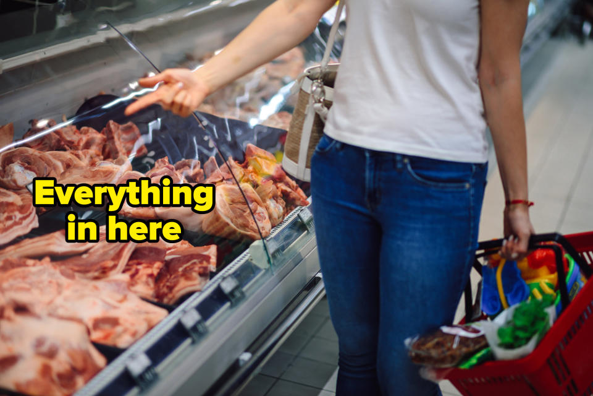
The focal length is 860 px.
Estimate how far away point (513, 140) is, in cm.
159.1
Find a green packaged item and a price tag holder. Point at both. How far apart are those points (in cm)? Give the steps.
Green packaged item: pixel (525, 323), depth ≈ 154.4 cm
Price tag holder: pixel (141, 370), depth ≈ 161.7 cm
Difference across the image ≈ 70.7 cm
Depth difference = 161.7 - 154.4 = 7.3 cm
Total distance = sqrt(difference across the image^2 + depth difference^2) = sqrt(70.7^2 + 7.3^2) = 71.1 cm
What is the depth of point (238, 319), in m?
1.879
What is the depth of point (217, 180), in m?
2.189
